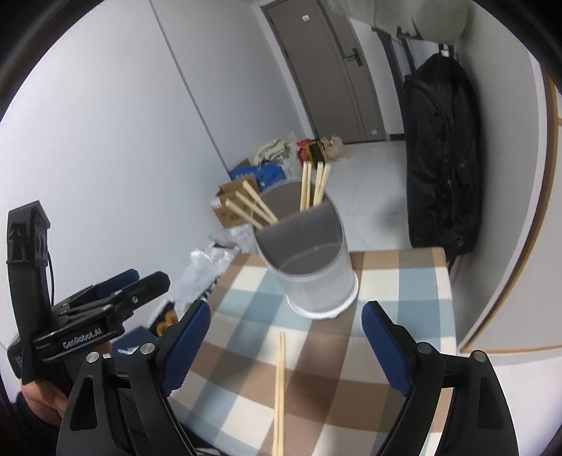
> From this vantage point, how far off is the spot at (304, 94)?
204.6 cm.
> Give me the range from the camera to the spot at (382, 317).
9.0 cm.
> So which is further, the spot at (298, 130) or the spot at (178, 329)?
The spot at (298, 130).
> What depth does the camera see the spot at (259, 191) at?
127.9 cm.
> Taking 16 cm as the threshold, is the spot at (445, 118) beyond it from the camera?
Yes.
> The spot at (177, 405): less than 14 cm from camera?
No.
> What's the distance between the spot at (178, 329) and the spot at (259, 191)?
125.7 cm.
